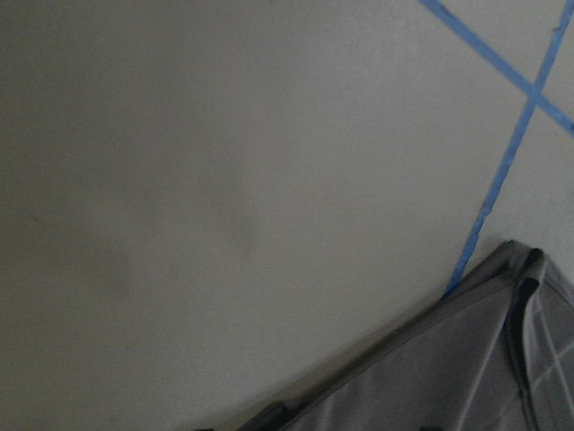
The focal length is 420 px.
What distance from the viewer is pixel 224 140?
0.23 meters

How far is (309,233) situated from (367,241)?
0.04 m

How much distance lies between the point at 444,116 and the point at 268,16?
13.2 centimetres

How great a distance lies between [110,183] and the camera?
20.7 centimetres

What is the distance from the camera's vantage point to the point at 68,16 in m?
0.20

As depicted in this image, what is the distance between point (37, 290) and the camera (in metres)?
0.20

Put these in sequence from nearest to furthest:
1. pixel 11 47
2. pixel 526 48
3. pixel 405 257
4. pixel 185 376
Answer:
pixel 11 47 → pixel 185 376 → pixel 405 257 → pixel 526 48

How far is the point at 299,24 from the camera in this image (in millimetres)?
237

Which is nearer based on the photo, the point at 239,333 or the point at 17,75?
the point at 17,75

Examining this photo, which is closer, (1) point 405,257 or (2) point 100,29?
(2) point 100,29

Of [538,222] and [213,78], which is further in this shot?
[538,222]

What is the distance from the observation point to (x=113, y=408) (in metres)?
0.21

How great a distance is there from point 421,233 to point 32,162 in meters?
0.23

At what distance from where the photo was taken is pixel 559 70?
1.036ft

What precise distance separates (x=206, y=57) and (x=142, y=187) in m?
0.08

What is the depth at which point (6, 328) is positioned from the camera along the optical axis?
195 millimetres

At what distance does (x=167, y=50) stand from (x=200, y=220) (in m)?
0.09

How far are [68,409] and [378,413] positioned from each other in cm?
18.2

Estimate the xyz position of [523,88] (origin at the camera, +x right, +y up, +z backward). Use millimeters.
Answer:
(172, 94, -303)

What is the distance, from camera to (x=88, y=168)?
0.20 metres

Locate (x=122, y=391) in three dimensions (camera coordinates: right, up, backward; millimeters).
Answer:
(-85, -90, -216)

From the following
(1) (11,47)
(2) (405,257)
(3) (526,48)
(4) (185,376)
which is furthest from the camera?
(3) (526,48)

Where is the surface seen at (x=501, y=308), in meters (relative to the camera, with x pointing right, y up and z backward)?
(0.156, -0.066, -0.304)
